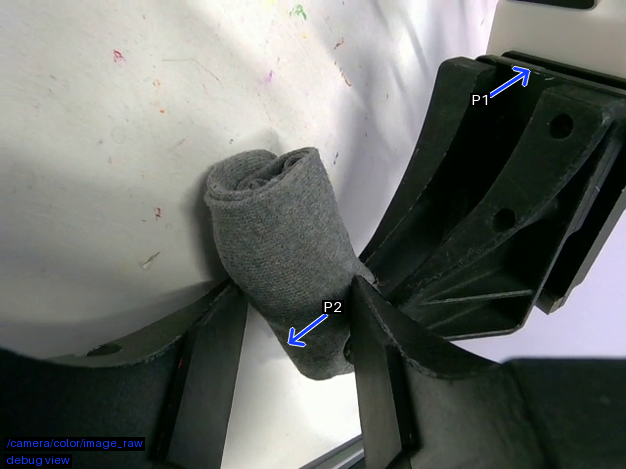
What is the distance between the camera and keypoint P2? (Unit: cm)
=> 14.2
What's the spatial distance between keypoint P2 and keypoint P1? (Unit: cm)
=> 12.8
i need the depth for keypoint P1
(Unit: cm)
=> 13.2
